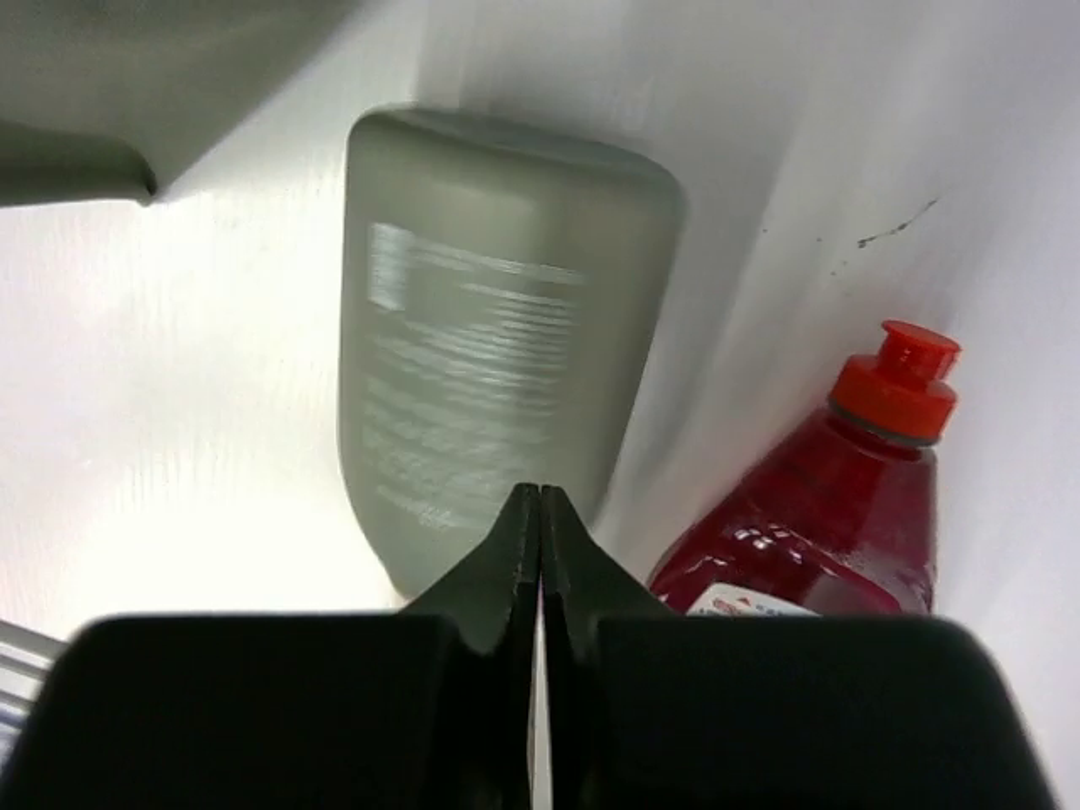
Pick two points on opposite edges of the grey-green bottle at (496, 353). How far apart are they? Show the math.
Physical size ≈ 8.5 cm
Edges: (341, 349), (645, 358)
Size in pixels = √((645 − 341)² + (358 − 349)²) = 304 px
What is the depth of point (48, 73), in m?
0.191
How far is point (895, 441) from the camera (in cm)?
17.7
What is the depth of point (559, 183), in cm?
15.3
